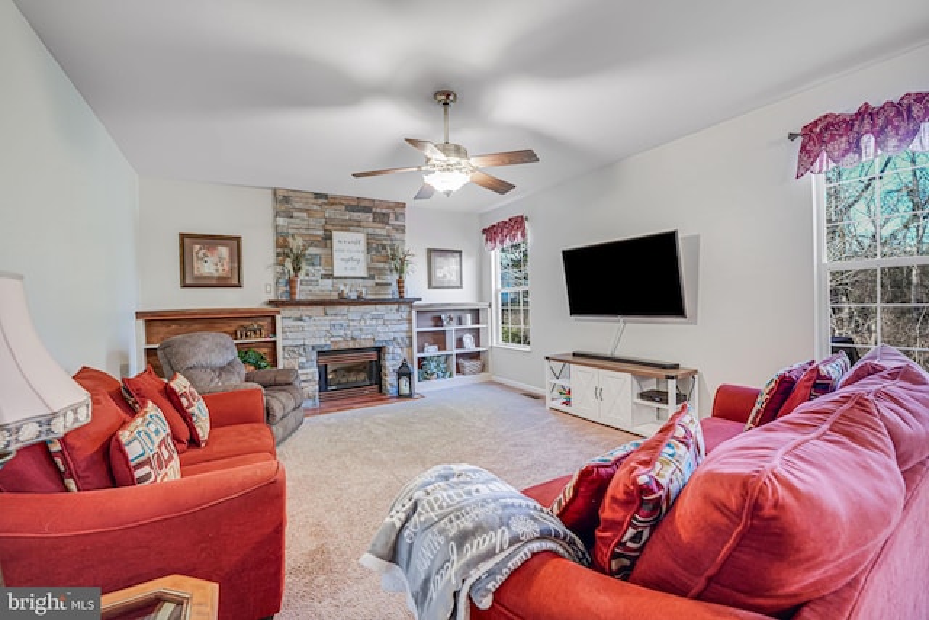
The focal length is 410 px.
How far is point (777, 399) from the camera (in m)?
1.81
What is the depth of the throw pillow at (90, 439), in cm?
135.1
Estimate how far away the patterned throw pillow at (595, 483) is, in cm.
103.0
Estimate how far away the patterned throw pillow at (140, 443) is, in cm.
151.8
